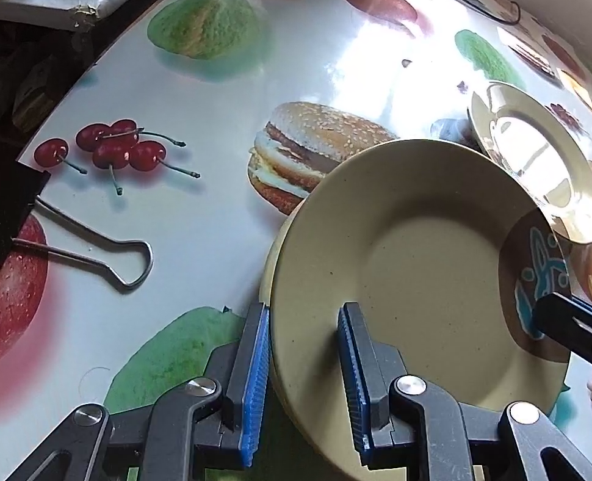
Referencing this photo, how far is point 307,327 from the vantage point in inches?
4.73

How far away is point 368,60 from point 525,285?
18.4cm

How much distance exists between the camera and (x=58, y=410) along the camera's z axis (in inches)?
4.35

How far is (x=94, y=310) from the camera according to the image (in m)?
0.131

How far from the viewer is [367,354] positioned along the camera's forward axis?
92mm

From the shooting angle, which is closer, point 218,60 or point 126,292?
point 126,292

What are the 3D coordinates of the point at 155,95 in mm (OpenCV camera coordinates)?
(-76, -78, 183)

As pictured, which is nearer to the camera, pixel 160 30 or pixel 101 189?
pixel 101 189

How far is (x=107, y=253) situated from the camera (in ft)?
0.468

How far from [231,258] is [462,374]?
10.8cm

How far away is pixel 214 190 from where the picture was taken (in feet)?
0.551

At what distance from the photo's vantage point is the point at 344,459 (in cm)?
10.6

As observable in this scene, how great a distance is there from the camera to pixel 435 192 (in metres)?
0.150

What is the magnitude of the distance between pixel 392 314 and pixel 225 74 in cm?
16.0

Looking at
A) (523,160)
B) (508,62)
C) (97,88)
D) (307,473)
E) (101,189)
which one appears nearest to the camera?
(307,473)

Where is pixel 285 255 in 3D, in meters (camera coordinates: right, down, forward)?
(-0.003, 0.005, 0.122)

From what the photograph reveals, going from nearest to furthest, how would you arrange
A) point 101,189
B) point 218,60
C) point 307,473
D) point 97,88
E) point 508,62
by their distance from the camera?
point 307,473
point 101,189
point 97,88
point 218,60
point 508,62

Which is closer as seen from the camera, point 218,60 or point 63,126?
point 63,126

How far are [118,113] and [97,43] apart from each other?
15.9cm

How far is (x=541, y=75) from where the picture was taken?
34.2cm

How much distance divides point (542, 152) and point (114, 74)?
30.9 cm

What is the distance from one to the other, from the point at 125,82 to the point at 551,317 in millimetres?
248

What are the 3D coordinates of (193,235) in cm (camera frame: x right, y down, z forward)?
(-4.4, -0.2, 15.6)
